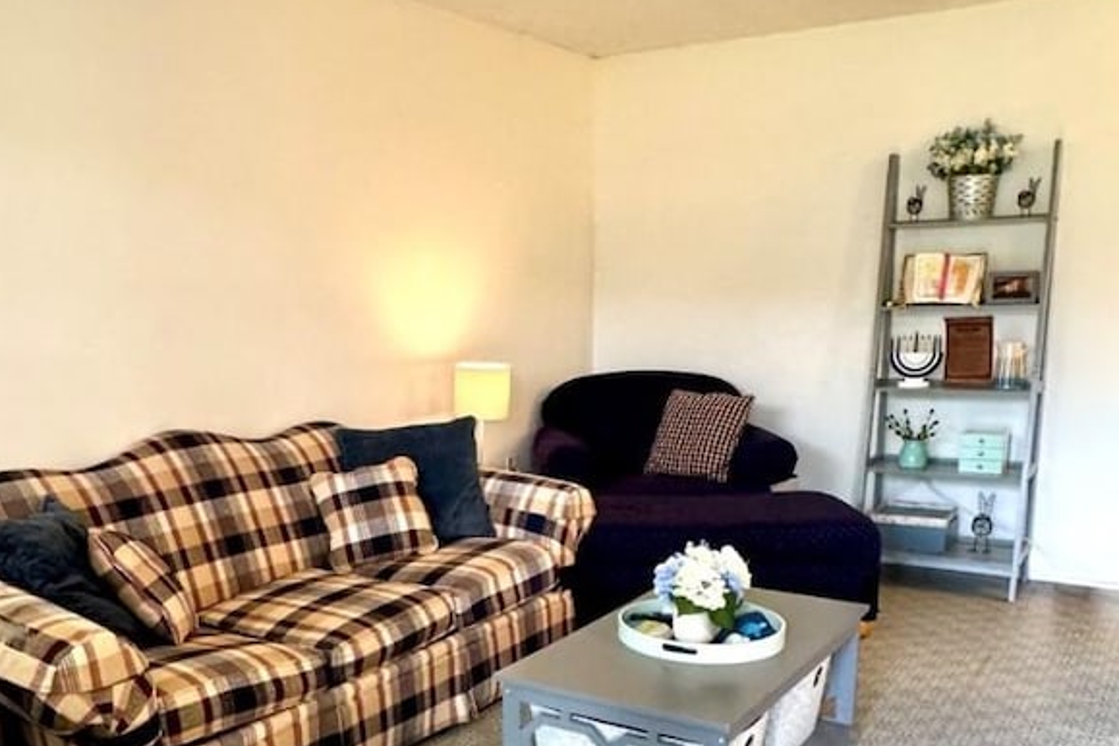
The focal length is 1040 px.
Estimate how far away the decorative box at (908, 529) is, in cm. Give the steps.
Opposite edges: (870, 516), (957, 519)
True size ≈ 37.5 cm
Size in the image = √((957 − 870)² + (519 − 516)²) = 87 px
Distance from the camera = focal length × true size ÷ size in the image = 1040 × 37.5 ÷ 87 = 448.3 cm
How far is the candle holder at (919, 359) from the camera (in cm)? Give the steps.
Opposite edges: (916, 330), (916, 388)
True size ≈ 25.8 cm
Size in the image = 388 − 330 = 58 px
Distance from the camera = focal length × true size ÷ size in the image = 1040 × 25.8 ÷ 58 = 462.6 cm
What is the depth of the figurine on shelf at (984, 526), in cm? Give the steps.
Opposite edges: (988, 492), (977, 553)
True size ≈ 27.2 cm
Size in the image = √((988 − 977)² + (553 − 492)²) = 62 px
Distance from the camera = focal length × true size ÷ size in the image = 1040 × 27.2 ÷ 62 = 456.3 cm
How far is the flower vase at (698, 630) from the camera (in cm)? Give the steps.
Opposite edges: (672, 628), (719, 628)
True size ≈ 11.4 cm
Size in the image = 719 − 672 = 47 px
Distance from the camera = focal length × true size ÷ size in the image = 1040 × 11.4 ÷ 47 = 252.3 cm
